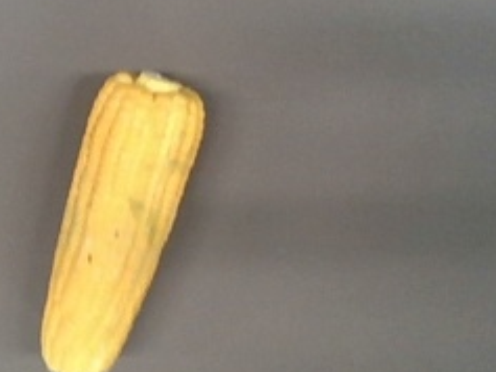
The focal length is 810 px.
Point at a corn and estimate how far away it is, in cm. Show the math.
Pixel: (124, 226)
Endpoints: (64, 209), (166, 245)
Apparent size = √((166 - 64)² + (245 - 209)²) = 108 px
Actual size ≈ 5.0 cm
Depth = focal length × actual size / apparent size = 810 × 5.0 / 108 = 37.5 cm
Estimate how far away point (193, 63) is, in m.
0.382
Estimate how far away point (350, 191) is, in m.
0.405
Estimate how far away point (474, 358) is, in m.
0.438
